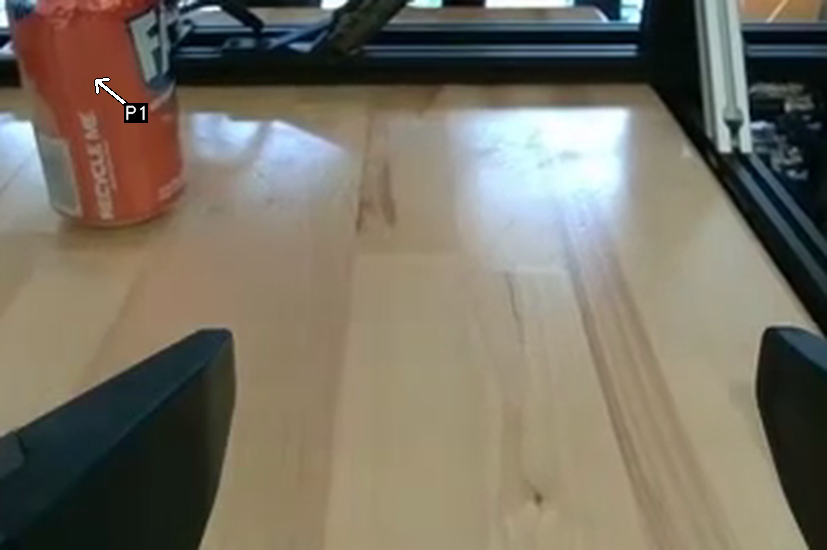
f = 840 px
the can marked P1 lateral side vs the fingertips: left
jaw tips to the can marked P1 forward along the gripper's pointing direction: 25.8cm
